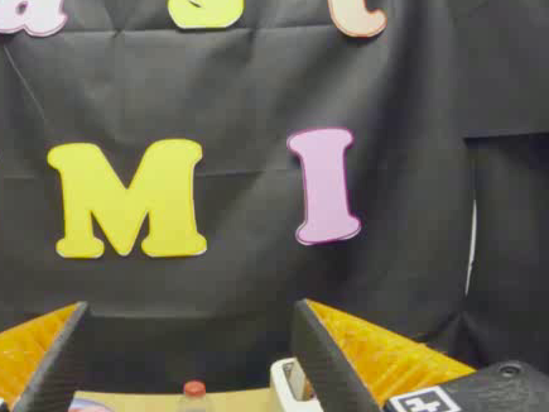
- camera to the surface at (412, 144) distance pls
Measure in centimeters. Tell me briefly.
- The surface at (412, 144) has a depth from the camera of 99.2cm.
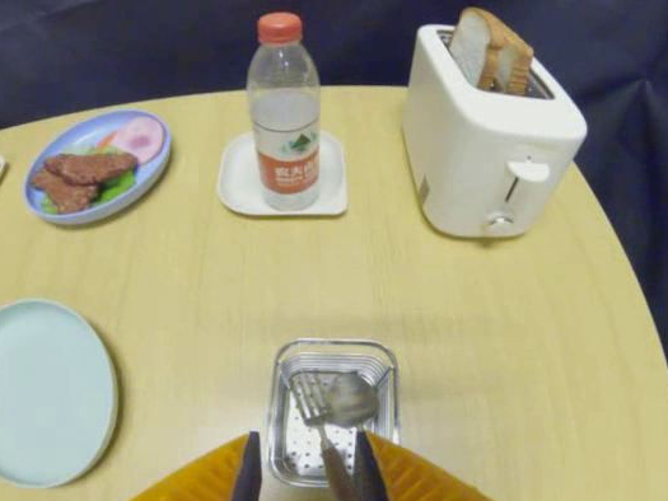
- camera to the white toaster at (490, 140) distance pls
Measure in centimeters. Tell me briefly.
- The white toaster at (490, 140) has a depth from the camera of 28.4cm.
